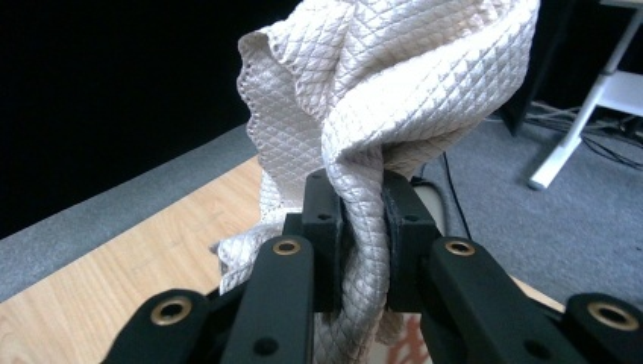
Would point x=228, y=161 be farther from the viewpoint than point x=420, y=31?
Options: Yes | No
Yes
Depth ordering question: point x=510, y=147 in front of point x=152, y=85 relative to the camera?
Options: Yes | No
No
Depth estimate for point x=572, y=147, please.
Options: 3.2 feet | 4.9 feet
4.9 feet
